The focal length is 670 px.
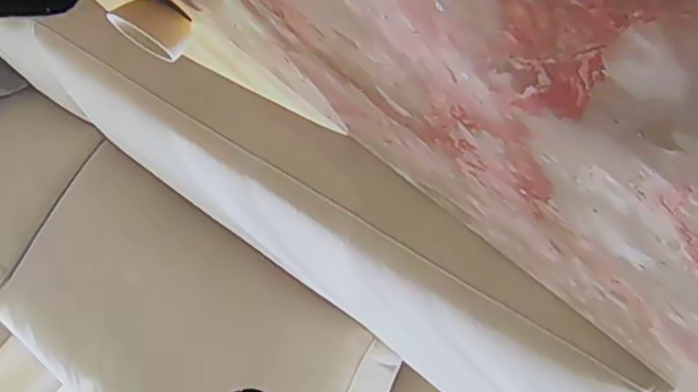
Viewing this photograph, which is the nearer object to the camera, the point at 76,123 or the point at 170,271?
the point at 170,271

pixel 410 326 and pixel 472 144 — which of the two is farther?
pixel 410 326

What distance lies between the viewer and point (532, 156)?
356mm

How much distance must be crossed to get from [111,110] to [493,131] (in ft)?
1.460

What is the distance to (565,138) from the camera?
315 mm

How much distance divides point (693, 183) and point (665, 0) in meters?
0.087

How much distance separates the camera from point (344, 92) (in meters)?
0.517

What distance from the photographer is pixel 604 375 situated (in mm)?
517

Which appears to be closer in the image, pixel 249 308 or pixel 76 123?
pixel 249 308

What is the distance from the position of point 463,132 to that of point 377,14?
3.32 inches

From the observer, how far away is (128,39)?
29.30 inches

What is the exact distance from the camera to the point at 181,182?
0.646 meters

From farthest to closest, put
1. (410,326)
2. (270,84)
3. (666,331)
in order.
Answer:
(270,84) → (410,326) → (666,331)

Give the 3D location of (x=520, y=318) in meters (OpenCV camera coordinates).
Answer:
(0.139, 0.101, 0.546)

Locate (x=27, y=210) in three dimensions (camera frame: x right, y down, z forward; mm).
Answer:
(-333, 15, 677)

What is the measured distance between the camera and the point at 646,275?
1.192ft

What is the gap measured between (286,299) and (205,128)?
0.648 ft

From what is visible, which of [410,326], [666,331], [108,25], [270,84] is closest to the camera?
[666,331]

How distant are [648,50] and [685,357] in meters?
0.255

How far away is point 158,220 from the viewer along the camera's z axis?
654 millimetres

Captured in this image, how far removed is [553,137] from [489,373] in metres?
0.267

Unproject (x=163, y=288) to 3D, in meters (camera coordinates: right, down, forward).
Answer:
(-0.176, 0.088, 0.618)

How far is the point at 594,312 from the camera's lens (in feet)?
1.543
